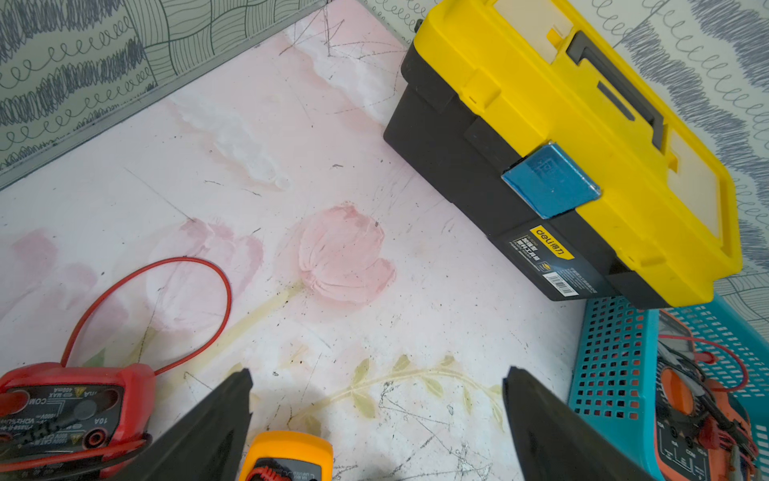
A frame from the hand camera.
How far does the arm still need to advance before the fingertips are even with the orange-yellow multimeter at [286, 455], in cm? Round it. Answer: That'd be 4 cm.
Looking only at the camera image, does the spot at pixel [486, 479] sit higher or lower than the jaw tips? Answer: The spot at pixel [486, 479] is lower in the camera image.
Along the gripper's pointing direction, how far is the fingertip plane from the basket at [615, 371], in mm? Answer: The basket at [615, 371]: 142 mm.
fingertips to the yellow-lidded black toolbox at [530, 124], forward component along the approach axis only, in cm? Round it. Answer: Roughly 18 cm ahead of the tips.
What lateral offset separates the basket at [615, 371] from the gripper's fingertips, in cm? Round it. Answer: 26 cm to the right to line up with the basket at [615, 371].
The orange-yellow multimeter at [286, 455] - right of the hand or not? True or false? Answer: false
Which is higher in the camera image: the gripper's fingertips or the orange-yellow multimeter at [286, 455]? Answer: In the camera image, the gripper's fingertips appear higher than the orange-yellow multimeter at [286, 455].
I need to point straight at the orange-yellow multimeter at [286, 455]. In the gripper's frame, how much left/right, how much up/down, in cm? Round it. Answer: To center the orange-yellow multimeter at [286, 455] on the tool axis, the gripper moves 7 cm to the left and 13 cm down.
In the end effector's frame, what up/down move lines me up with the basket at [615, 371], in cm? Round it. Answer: In the gripper's frame, the vertical correction needed to align with the basket at [615, 371] is 18 cm down.
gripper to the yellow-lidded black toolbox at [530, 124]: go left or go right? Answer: Right, no doubt.
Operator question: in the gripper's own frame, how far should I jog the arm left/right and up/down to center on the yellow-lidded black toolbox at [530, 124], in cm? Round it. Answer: To center the yellow-lidded black toolbox at [530, 124] on the tool axis, the gripper moves 13 cm to the right and 6 cm up.
